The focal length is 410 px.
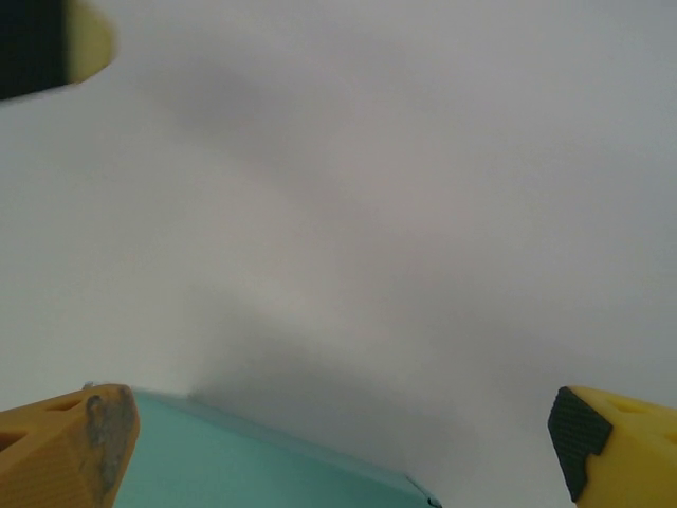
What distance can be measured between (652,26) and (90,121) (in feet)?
1.718

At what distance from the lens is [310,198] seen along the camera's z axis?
32.5 centimetres

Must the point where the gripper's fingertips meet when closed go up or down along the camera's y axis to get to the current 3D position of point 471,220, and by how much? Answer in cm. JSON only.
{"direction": "up", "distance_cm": 6.0}

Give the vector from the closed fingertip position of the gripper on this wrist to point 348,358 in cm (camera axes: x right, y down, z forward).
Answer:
(0.4, 3.4, 18.0)

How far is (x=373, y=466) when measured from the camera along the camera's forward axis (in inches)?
9.69

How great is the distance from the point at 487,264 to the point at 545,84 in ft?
0.607

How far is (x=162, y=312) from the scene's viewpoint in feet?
0.963

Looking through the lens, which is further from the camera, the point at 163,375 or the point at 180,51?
the point at 180,51

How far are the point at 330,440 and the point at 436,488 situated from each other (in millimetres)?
68

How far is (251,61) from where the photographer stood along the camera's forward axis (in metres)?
0.390

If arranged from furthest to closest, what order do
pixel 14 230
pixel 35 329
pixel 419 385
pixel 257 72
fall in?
pixel 257 72 → pixel 14 230 → pixel 35 329 → pixel 419 385

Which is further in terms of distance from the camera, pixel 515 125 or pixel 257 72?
pixel 257 72

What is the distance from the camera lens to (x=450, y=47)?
38.4 centimetres

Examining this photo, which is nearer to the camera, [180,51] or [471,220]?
[471,220]

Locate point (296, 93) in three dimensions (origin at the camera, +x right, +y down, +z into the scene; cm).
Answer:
(-4.0, -14.4, 37.1)

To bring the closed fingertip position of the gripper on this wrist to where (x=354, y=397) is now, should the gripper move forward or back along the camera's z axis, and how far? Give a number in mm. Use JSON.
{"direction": "forward", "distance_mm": 170}

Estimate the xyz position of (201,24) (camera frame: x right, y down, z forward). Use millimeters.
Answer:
(-141, -232, 416)

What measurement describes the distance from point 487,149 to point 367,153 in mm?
97

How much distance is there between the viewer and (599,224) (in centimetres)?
30.3

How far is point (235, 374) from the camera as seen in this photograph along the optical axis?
27.3 centimetres

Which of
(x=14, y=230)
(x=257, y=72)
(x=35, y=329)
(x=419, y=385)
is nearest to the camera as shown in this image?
(x=419, y=385)

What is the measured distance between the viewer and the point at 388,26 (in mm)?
399

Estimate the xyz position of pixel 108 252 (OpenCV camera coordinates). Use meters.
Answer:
(-0.179, -0.001, 0.316)

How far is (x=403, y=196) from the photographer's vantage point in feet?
1.055

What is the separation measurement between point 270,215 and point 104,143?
0.172 m

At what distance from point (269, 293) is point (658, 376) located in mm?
259

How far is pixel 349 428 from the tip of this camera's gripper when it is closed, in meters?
0.178
